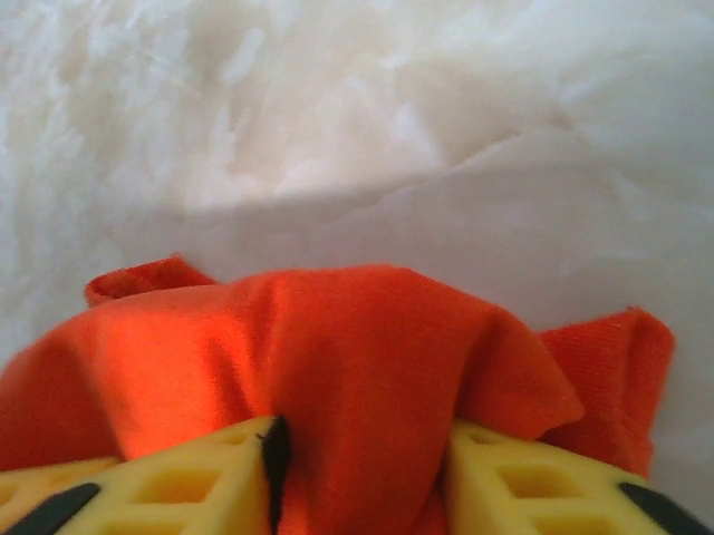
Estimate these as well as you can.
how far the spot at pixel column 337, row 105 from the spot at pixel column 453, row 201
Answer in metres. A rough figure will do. 0.06 metres.
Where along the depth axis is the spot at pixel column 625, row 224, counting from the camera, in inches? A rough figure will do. 4 inches.
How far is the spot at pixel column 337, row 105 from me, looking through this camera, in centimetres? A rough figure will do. 15 centimetres.
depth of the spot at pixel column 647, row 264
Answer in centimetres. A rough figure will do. 9 centimetres.
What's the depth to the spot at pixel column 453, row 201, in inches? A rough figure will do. 5 inches.
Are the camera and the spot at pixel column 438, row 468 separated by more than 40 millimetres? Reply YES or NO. YES.
